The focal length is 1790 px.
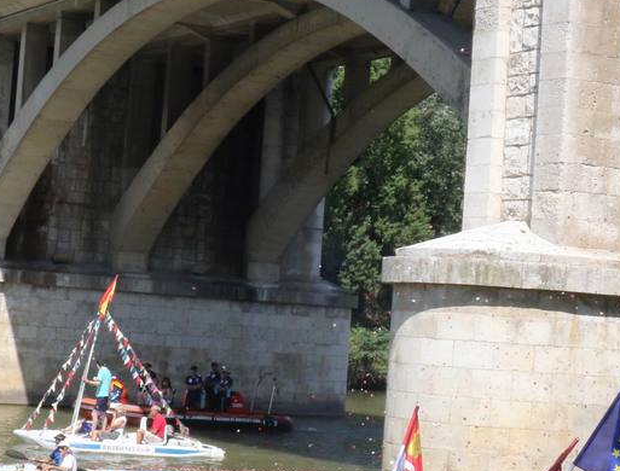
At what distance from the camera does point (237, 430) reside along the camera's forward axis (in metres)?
36.9

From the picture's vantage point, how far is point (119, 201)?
1613 inches

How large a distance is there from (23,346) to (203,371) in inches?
159

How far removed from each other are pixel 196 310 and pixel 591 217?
21.1m

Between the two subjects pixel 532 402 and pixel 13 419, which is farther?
pixel 13 419

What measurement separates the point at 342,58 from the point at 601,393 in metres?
18.9

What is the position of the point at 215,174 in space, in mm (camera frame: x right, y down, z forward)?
(-2161, -1405, 41170)

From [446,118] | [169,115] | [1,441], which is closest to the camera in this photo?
[1,441]

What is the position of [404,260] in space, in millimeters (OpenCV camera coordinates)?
(1097, 289, 20784)

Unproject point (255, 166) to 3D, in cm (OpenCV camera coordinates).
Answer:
(-126, -162, 4158)

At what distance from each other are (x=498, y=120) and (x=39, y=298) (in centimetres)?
2075

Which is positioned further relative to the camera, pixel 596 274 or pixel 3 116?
pixel 3 116

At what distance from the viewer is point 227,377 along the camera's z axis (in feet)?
127

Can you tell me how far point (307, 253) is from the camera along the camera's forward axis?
1660 inches

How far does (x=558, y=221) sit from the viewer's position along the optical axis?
2024 centimetres

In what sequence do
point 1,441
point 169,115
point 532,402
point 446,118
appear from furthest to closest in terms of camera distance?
point 446,118 > point 169,115 > point 1,441 > point 532,402

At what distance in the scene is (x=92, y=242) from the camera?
135ft

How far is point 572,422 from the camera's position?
1972 cm

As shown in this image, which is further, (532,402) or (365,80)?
(365,80)

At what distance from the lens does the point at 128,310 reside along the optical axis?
40.1 metres

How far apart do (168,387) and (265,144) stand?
599 centimetres

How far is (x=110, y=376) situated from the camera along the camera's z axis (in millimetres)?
33850

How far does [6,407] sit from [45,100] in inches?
301
